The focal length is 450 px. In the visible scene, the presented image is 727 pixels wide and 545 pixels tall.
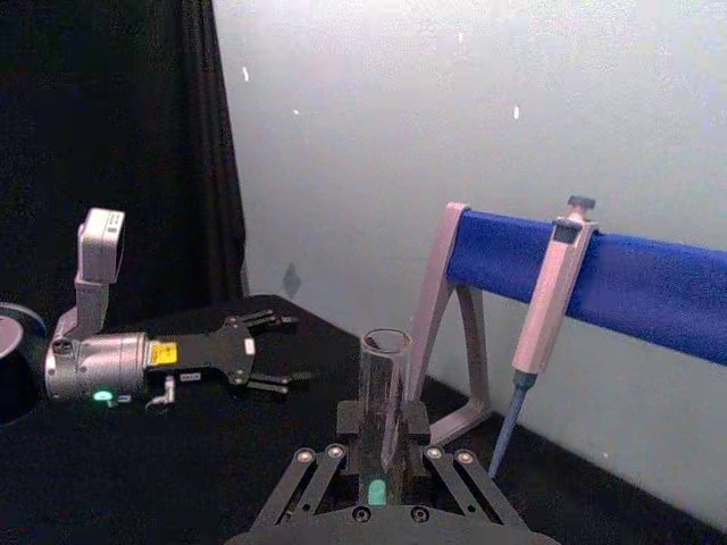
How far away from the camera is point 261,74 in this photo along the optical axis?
2.760 ft

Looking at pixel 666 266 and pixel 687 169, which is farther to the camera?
pixel 687 169

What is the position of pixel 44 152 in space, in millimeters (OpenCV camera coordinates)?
(-569, -217, 798)

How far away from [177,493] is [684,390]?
1.580ft

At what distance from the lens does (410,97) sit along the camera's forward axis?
58.0 centimetres

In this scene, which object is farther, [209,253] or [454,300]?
[209,253]

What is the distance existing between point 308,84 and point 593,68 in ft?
1.528

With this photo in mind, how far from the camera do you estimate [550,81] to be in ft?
1.439

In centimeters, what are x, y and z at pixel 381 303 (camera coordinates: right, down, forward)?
(3.2, 4.9, 71.8)

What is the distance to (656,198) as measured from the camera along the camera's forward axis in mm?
390

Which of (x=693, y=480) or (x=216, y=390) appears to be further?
(x=216, y=390)

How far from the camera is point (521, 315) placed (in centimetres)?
51.9

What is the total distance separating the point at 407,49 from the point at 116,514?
601mm

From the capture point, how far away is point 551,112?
0.444 m

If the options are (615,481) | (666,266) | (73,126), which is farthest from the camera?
(73,126)

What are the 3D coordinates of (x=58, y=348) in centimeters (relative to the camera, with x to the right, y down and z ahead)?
(-24.7, 6.2, 36.2)

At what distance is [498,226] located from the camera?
396mm

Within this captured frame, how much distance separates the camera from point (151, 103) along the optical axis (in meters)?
0.898

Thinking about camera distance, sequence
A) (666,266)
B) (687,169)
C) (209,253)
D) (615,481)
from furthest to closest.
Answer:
(209,253), (615,481), (687,169), (666,266)

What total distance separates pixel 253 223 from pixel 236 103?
253mm

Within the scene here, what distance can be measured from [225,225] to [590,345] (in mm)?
795

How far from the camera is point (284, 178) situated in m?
0.858

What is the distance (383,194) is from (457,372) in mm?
276
